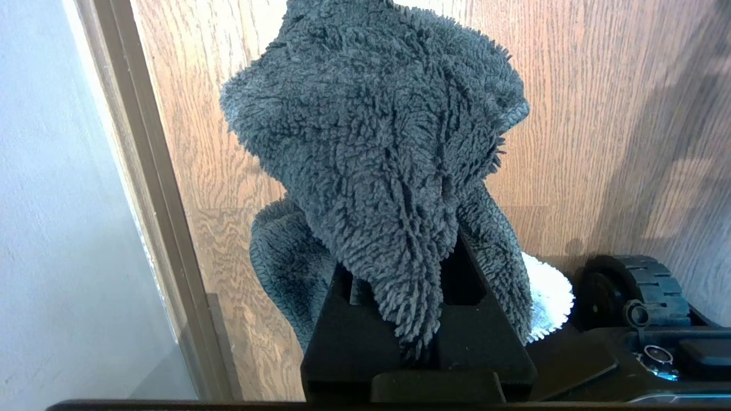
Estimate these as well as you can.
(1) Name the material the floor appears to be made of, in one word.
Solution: Wood
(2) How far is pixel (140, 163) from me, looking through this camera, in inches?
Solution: 16.5 inches
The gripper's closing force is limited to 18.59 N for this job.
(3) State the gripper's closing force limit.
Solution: 18.59 N
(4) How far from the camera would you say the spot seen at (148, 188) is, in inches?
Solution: 17.1 inches
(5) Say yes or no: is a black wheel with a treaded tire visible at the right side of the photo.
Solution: Yes, it is.
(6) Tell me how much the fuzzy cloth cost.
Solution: The photo can't show what the cloth cost.
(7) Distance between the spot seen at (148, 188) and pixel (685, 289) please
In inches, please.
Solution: 30.3 inches
